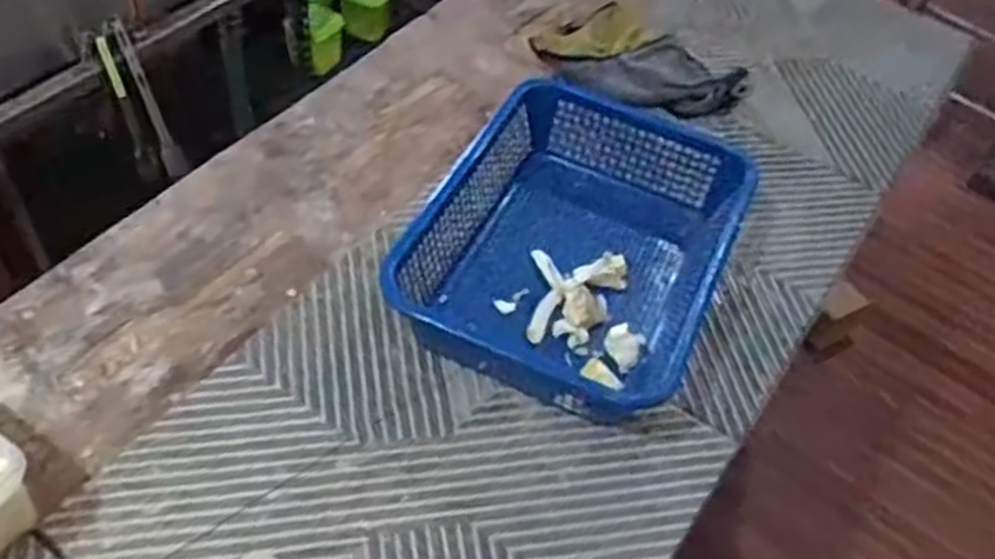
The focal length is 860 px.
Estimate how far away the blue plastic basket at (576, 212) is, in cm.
80.7
